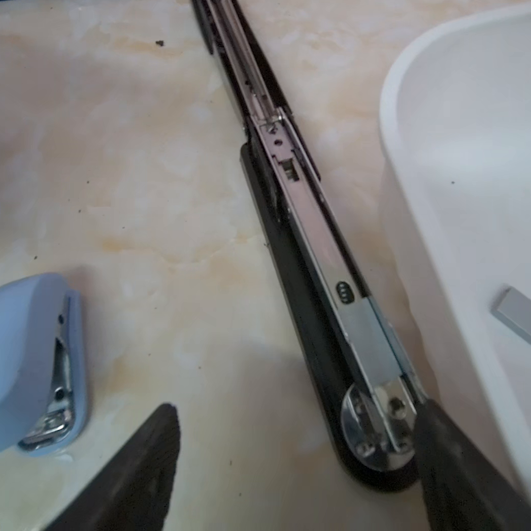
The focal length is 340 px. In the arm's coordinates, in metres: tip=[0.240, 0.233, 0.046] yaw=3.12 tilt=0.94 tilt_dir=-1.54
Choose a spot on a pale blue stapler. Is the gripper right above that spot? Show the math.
Pale blue stapler: pixel (14, 398)
Spot straight below the gripper: (297, 419)
Gap right in the picture ~ -0.087 m
Gap up in the picture ~ 0.006 m
Picture right, in the arm's axes = (cos(yaw), sin(yaw)) = (cos(3.12), sin(3.12)) = (-1.000, 0.022)
Picture up, in the arm's axes = (-sin(yaw), cos(yaw)) = (-0.022, -1.000)
Move = gap right * picture right + gap up * picture up = -0.087 * (-1.000, 0.022) + 0.006 * (-0.022, -1.000) = (0.087, -0.008) m
Goal = tip + move = (0.240, 0.233) + (0.087, -0.008) = (0.327, 0.225) m
Distance to move = sqrt(0.087**2 + (-0.008)**2) = 0.087 m
Lined up (within 0.02 m)? 0.087 >= 0.02, so no
